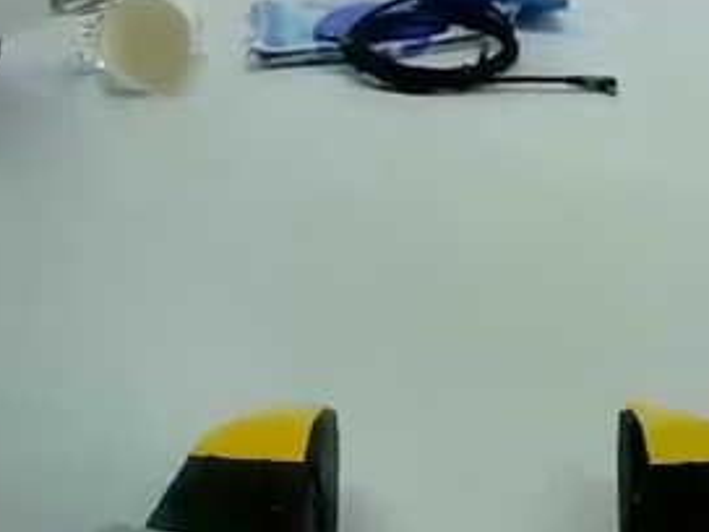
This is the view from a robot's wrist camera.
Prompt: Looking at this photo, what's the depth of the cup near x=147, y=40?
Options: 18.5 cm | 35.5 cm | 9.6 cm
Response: 35.5 cm

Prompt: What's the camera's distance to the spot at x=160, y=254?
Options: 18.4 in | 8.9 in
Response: 8.9 in

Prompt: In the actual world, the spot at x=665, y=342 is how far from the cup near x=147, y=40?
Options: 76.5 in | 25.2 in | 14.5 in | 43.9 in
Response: 14.5 in

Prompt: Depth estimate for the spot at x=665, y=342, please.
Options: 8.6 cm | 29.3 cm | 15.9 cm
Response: 15.9 cm

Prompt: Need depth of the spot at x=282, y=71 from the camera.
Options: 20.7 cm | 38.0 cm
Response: 38.0 cm

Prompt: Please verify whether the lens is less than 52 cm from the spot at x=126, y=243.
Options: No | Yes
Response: Yes

